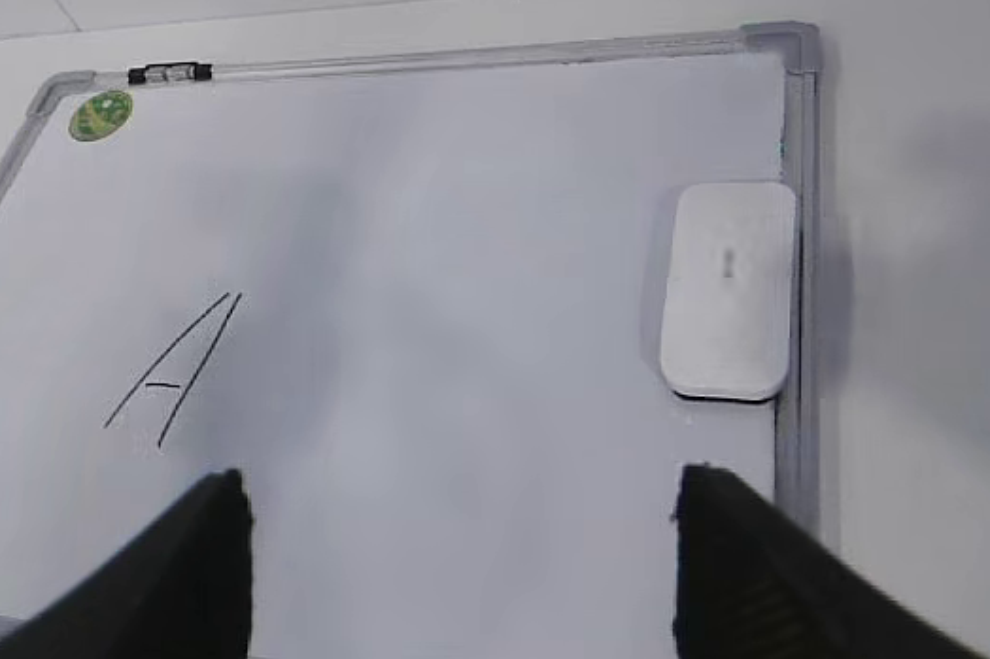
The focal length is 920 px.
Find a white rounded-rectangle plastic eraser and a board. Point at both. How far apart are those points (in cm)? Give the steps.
White rounded-rectangle plastic eraser: at (724, 325), depth: about 47.0 cm
Board: at (363, 284), depth: about 57.7 cm
Offset in the image plane: about 19.7 cm
Depth offset = 57.7 - 47.0 = 10.7 cm
Straight-line distance = sqrt(offset in the image plane^2 + depth offset^2) = sqrt(19.7^2 + 10.7^2) = 22.4 cm
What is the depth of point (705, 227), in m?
0.503
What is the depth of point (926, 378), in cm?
45.5
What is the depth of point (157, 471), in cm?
54.1
